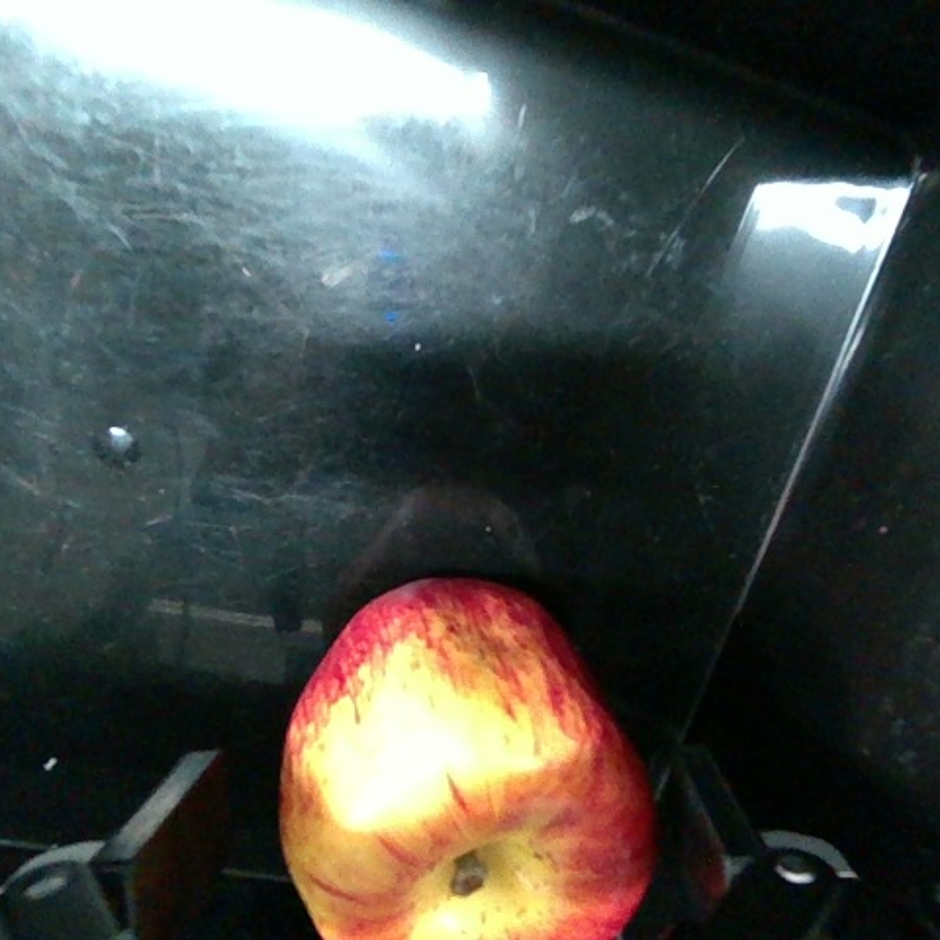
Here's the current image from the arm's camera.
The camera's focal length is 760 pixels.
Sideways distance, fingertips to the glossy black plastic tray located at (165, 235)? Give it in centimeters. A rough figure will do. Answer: 6 centimeters to the left
